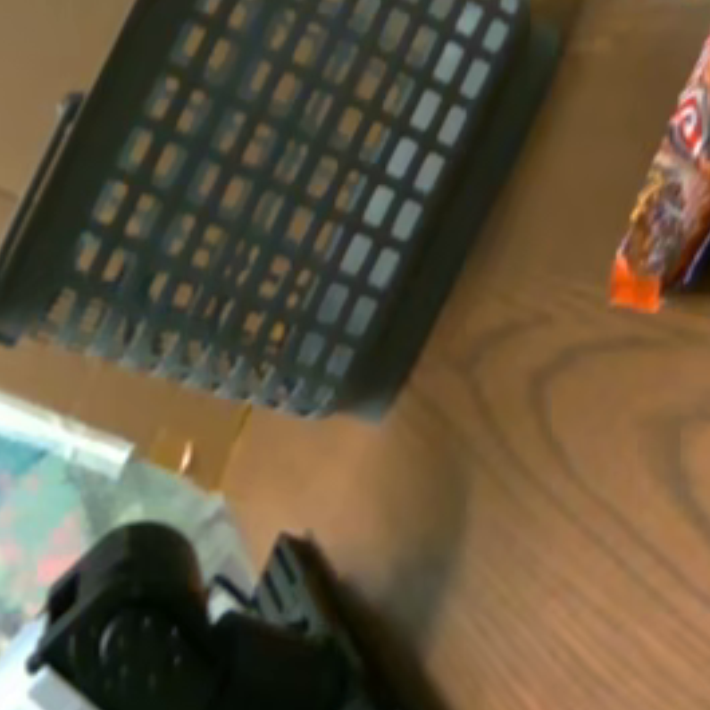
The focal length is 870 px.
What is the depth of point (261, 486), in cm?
80.1
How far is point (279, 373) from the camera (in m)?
0.572
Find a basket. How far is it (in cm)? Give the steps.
Position in the image: (274, 105)
Edges: (110, 53), (475, 235)
Span in the image = √((475 − 110)² + (235 − 53)²) = 408 px
True span ≈ 26.4 cm
Distance from the camera = focal length × true span / span in the image = 870 × 26.4 / 408 = 56.3 cm
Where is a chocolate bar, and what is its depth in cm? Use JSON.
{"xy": [679, 172], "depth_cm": 35.1}
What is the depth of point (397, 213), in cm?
57.9
